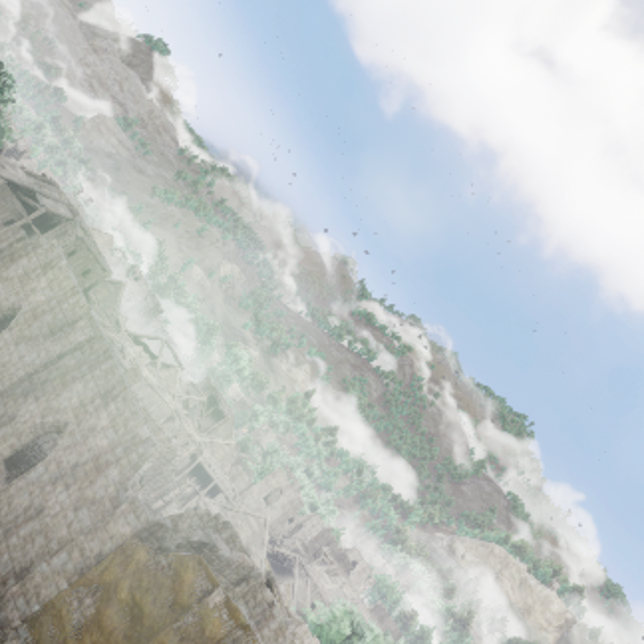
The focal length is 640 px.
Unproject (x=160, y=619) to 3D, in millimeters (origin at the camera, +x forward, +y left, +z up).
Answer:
(22568, 5250, -9424)

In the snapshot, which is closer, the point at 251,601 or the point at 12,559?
the point at 12,559

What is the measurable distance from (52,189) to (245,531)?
34.5 meters

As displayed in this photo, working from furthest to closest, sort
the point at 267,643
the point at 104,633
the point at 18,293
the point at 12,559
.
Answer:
the point at 18,293 > the point at 267,643 > the point at 12,559 > the point at 104,633

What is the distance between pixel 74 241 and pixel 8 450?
27016 millimetres

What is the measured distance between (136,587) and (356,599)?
56828 millimetres

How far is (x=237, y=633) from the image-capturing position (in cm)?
2189

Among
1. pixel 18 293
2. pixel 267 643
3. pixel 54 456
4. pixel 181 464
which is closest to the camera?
pixel 54 456

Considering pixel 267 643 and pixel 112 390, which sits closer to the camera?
pixel 112 390

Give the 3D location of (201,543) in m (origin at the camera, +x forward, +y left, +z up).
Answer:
(27.80, 4.89, -8.76)

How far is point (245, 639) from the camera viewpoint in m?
21.8

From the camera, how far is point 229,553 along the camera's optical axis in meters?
30.3

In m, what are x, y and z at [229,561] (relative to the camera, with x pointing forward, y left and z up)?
(30.18, 4.06, -10.28)

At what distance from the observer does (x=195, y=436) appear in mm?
77078

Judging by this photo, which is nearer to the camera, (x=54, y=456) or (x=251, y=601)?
(x=54, y=456)

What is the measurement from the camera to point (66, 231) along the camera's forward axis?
52.3m

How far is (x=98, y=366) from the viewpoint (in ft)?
97.2

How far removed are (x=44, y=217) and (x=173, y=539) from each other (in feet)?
120

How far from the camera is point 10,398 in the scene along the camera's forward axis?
1166 inches

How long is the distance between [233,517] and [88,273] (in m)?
25.6

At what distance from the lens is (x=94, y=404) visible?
1119 inches

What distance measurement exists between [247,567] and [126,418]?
9.30m

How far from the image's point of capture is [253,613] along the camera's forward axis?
31.7 metres
